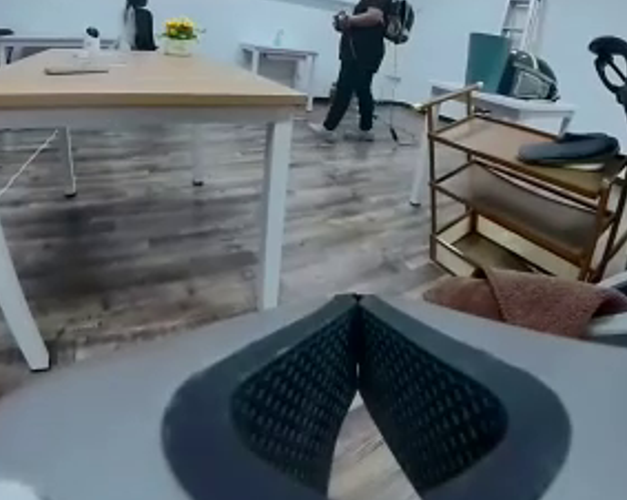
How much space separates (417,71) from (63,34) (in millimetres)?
4664

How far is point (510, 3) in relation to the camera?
8.954ft

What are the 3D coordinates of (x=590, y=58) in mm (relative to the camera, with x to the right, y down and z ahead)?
(2871, -1776, 2347)

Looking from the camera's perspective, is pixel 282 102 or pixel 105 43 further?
pixel 105 43

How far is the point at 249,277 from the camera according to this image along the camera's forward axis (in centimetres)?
134.0

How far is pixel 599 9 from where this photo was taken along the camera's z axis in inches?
80.43

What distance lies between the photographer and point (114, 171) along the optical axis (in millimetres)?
1927

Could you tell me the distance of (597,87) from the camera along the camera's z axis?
2414 mm

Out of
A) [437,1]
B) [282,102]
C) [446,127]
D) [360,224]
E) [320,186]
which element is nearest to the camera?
[282,102]

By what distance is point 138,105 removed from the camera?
59.8 centimetres

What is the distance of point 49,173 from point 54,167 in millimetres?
103

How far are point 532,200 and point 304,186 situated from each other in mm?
1339

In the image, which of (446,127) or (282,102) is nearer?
(282,102)

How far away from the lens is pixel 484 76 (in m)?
1.31

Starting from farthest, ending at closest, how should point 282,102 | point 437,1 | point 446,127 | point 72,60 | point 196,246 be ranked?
point 437,1, point 196,246, point 446,127, point 72,60, point 282,102

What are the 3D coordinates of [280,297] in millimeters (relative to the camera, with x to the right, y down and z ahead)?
(-121, 175, 1273)

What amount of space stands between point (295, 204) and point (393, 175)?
895mm

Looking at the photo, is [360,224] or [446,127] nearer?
[446,127]

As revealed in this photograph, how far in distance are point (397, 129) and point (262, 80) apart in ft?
10.11

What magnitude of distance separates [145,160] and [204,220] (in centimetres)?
88.2

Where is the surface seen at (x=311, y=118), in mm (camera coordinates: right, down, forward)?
(-47, -1491, 3626)

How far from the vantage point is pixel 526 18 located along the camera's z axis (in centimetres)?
270.2

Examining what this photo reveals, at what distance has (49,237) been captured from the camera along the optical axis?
1322 millimetres
